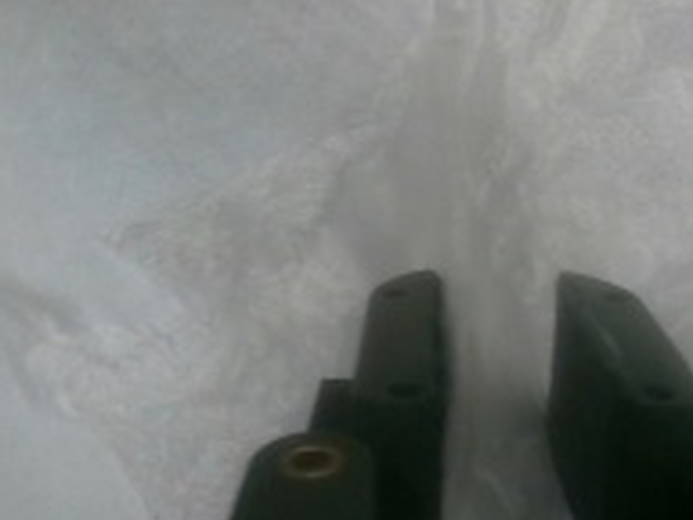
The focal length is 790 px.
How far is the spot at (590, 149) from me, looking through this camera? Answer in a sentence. The distance from the camera to the spot at (590, 149) is 11 cm.
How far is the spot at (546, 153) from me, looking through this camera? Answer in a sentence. The distance from the camera to the spot at (546, 153) is 11 cm.
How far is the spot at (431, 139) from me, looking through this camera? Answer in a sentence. The distance from the camera to the spot at (431, 139) is 12 cm.
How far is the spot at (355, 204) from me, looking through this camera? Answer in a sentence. The distance from the camera to the spot at (355, 204) is 11 cm.
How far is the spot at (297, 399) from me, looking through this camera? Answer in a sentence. The distance from the camera to the spot at (297, 399) is 9 cm.
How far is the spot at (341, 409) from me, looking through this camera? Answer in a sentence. The distance from the camera to the spot at (341, 409) is 8 cm.
